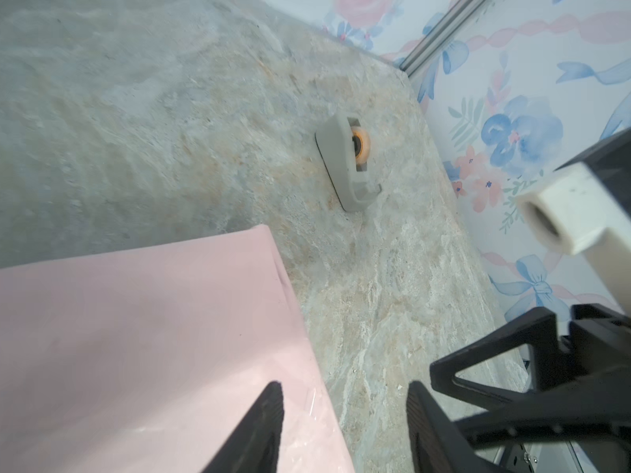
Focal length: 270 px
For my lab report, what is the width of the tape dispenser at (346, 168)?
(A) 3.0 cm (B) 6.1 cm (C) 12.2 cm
(B) 6.1 cm
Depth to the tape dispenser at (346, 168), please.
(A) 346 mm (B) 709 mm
(A) 346 mm
